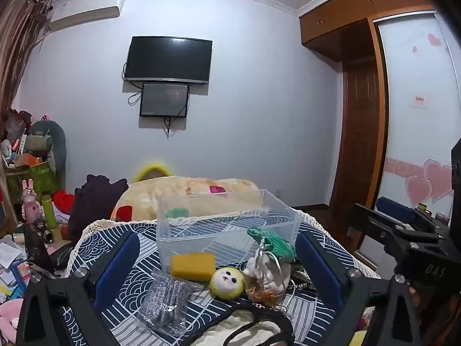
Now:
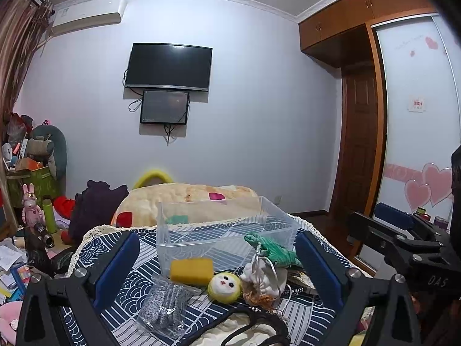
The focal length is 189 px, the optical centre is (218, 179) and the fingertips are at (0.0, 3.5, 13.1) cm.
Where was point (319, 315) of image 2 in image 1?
[323, 311]
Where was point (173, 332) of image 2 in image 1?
[174, 329]
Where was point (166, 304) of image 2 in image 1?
[167, 301]
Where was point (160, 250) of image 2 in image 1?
[161, 245]
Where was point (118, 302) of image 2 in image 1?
[118, 299]
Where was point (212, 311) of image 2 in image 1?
[215, 307]
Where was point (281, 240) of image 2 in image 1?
[284, 234]
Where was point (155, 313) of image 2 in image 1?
[156, 311]
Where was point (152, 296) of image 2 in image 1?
[152, 293]
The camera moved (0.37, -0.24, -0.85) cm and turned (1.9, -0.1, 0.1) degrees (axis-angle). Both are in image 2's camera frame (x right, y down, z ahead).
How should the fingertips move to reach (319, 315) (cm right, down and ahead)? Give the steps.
Match in image 1: (323, 311)
Lens distortion: too large to triangulate
Depth ~ 18.6 cm
Right of the camera ~ 14.3 cm
Down from the camera ~ 19.2 cm
Offset = (right, down, depth) - fingertips = (14.3, 19.2, 18.6) - (0.0, 3.5, 13.1) = (14.3, 15.7, 5.5) cm
Between the fingers? no
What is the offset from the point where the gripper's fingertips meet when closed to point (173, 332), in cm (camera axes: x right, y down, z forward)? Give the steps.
Match in image 1: (174, 329)
Lens distortion: too large to triangulate
Depth ~ 17.4 cm
Right of the camera ~ -5.6 cm
Down from the camera ~ 19.1 cm
Offset = (right, down, depth) - fingertips = (-5.6, 19.1, 17.4) - (0.0, 3.5, 13.1) = (-5.6, 15.6, 4.3) cm
Between the fingers? no
